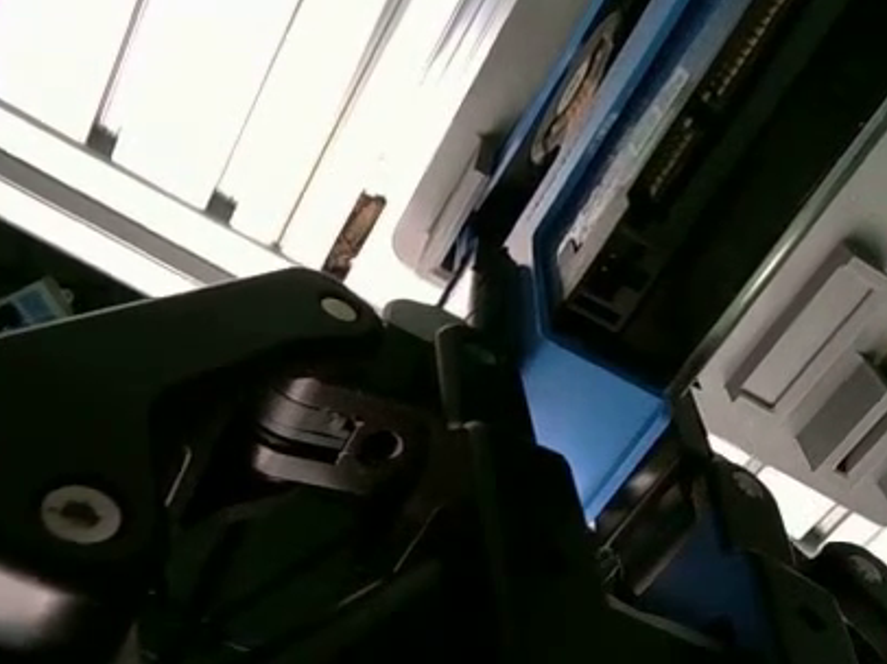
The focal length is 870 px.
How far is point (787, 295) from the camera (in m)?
0.27
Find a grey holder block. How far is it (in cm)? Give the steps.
Position in the image: (818, 326)
Endpoints: (753, 404), (870, 265)
Size in pixels = √((870 − 753)² + (404 − 265)²) = 182 px
Real size ≈ 5.4 cm
Distance = focal length × real size ÷ size in pixels = 870 × 5.4 ÷ 182 = 25.8 cm
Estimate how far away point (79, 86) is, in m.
0.25
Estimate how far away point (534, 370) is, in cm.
12.6
